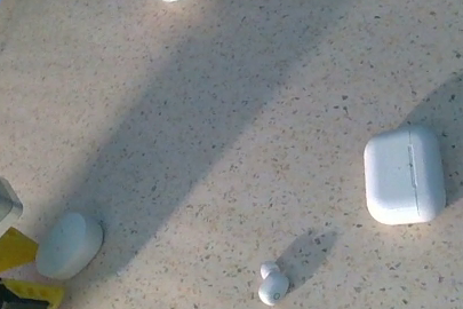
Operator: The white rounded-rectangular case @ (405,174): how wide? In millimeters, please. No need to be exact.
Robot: 44 millimeters
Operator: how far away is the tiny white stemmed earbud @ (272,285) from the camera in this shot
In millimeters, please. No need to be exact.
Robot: 277 millimeters
